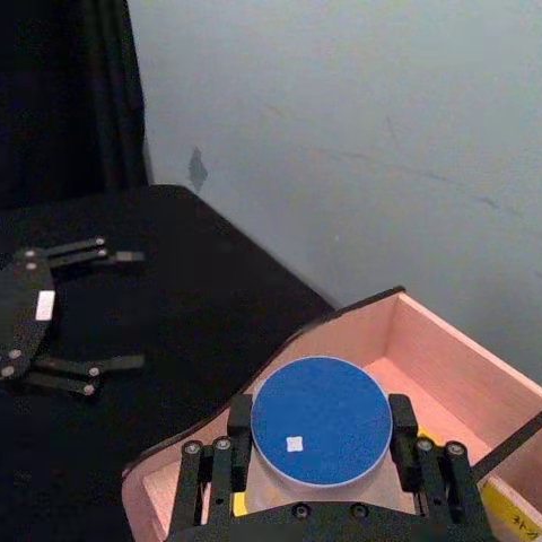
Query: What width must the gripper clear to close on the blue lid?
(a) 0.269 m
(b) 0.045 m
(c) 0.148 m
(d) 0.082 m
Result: (b)
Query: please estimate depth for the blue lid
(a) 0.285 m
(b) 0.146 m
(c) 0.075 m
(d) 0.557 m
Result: (b)
